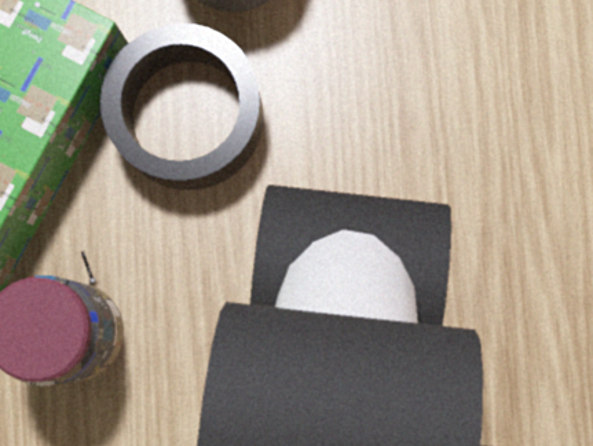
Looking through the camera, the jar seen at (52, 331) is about 645 mm away.
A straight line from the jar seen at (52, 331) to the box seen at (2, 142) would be 127 mm long.
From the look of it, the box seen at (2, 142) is 693 mm from the camera.
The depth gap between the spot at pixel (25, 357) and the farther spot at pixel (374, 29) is 125 mm.
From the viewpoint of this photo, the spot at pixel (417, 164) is 758 mm away.
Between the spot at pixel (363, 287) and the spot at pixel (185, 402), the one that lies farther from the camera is the spot at pixel (185, 402).
